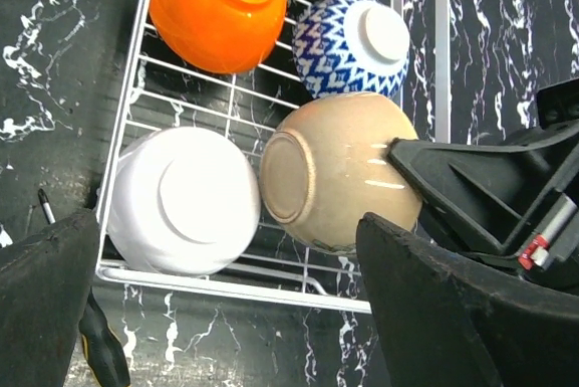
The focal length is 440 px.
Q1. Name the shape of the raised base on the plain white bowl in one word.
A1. Round

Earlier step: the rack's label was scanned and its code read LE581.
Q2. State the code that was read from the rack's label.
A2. The code read from the rack's label was LE581.

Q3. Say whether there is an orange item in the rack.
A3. Yes, there is an orange item in the rack.

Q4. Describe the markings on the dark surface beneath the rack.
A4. White marble-like veins

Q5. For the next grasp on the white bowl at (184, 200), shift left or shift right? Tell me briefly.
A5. The white bowl at (184, 200)? left.

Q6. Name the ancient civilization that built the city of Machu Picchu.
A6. Machu Picchu was built by the Inca civilization.

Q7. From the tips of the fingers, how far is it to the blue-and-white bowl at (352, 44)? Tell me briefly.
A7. Distance is 0.254m.

